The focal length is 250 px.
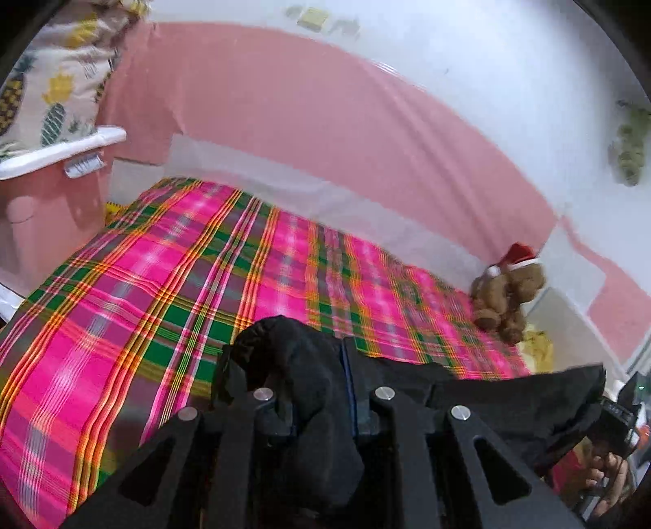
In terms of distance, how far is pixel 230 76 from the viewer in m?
0.573

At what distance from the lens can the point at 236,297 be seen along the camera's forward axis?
0.435 meters

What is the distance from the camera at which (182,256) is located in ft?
1.426

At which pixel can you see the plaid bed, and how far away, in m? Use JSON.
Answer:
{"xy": [163, 293], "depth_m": 0.347}

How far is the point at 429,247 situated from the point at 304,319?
2.274ft

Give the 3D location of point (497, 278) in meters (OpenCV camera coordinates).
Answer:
(0.766, -0.006, 0.895)

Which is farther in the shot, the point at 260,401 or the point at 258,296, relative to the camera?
the point at 258,296

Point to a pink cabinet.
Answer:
(45, 212)

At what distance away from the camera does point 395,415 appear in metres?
0.068

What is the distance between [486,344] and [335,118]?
3.173 ft

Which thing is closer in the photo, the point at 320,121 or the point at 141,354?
the point at 141,354

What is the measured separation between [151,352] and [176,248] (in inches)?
9.73

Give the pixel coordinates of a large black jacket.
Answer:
(509,399)

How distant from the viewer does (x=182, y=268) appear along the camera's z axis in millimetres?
410

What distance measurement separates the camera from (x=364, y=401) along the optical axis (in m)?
0.078

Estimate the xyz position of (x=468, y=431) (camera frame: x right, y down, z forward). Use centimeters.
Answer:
(4.4, 4.6, 5.6)

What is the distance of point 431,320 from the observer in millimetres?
721

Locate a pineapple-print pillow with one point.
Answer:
(49, 81)

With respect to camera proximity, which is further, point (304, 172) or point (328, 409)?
point (304, 172)

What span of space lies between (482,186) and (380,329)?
28.96 inches

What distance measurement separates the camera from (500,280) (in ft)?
2.900
